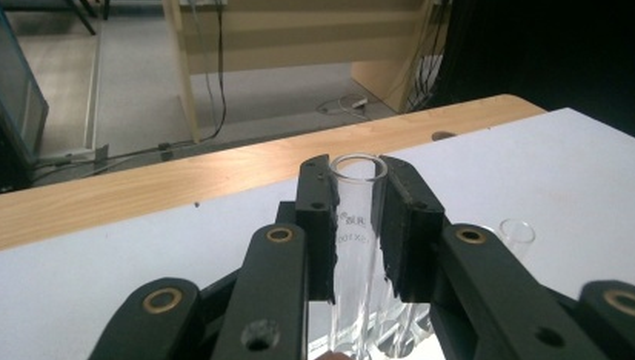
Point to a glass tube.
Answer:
[355, 226]

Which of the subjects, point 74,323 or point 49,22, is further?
point 49,22

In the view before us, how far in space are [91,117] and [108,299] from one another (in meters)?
1.88

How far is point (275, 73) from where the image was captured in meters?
2.36

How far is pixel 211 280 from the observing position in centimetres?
24.7

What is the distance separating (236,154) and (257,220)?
136 millimetres

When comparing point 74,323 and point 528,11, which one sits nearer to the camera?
point 74,323

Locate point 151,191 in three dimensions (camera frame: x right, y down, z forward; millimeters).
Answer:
(-172, 12, 346)

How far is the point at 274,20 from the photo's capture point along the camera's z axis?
1.43 meters

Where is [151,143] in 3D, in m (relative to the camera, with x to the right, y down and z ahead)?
(-0.794, -0.173, 1.597)

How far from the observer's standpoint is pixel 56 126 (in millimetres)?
1649

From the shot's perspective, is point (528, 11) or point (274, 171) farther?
point (528, 11)

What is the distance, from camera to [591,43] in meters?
1.03

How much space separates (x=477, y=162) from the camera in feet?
1.32

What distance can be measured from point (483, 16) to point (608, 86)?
19.33 inches

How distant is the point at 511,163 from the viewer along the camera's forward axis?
40.7 centimetres

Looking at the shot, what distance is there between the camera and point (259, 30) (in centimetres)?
142.2

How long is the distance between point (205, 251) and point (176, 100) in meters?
1.92
